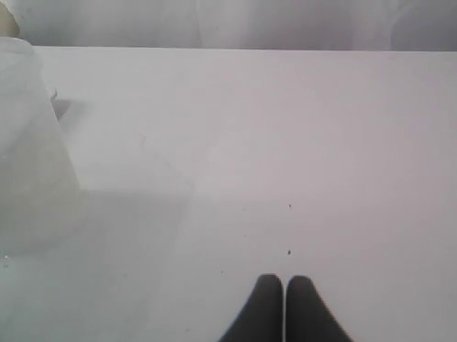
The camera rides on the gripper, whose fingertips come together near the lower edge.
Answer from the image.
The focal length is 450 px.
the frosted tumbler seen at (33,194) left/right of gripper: Left.
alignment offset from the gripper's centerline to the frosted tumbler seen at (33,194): 17.0 cm left; 3.5 cm down.
